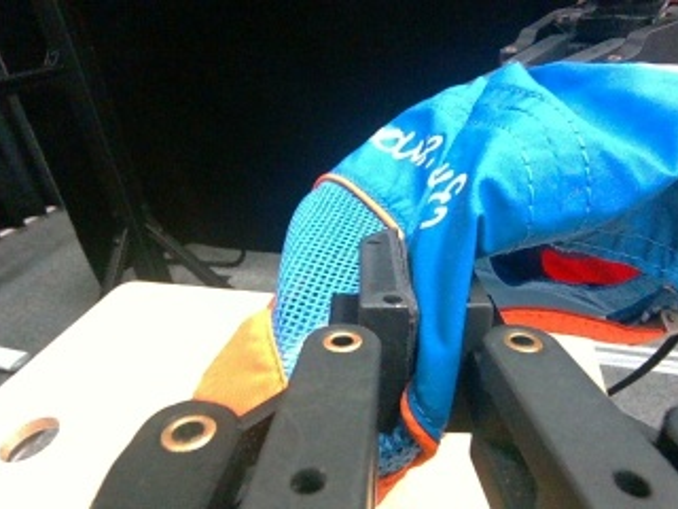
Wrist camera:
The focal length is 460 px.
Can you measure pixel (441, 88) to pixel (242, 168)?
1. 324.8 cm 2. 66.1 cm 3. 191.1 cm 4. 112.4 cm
2. 66.1 cm

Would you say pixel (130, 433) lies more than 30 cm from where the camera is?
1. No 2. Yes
2. Yes

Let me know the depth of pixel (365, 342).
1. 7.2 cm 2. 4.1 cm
1. 7.2 cm

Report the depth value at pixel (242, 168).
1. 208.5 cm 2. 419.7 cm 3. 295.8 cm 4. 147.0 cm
4. 147.0 cm

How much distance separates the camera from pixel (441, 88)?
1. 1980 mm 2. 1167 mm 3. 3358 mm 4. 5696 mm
2. 1167 mm

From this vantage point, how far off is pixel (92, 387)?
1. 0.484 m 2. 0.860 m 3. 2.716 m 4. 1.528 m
1. 0.484 m

